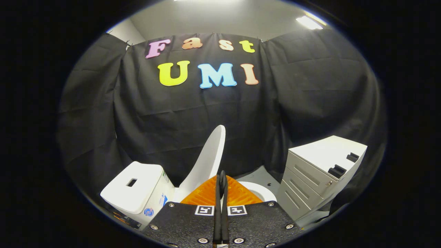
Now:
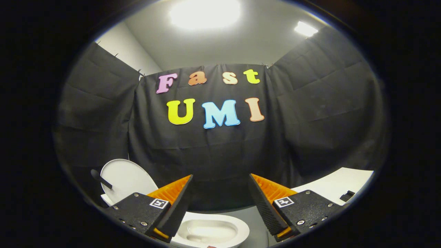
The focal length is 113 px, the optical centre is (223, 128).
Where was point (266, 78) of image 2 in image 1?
[261, 50]
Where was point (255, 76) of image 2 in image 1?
[251, 46]
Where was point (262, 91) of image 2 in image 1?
[257, 60]
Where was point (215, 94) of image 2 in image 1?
[211, 58]
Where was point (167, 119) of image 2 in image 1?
[158, 81]
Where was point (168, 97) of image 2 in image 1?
[159, 60]
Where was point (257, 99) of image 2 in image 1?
[252, 65]
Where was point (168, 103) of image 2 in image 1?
[159, 66]
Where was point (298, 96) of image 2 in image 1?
[292, 69]
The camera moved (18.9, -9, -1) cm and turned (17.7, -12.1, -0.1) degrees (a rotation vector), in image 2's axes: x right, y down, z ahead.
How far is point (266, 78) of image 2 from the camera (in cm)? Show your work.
In image 1: (261, 50)
Lens distortion: too large to triangulate
Estimated depth ~ 126.6 cm
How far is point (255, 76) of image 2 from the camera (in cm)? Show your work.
In image 1: (251, 46)
Lens distortion: too large to triangulate
Estimated depth ~ 130.4 cm
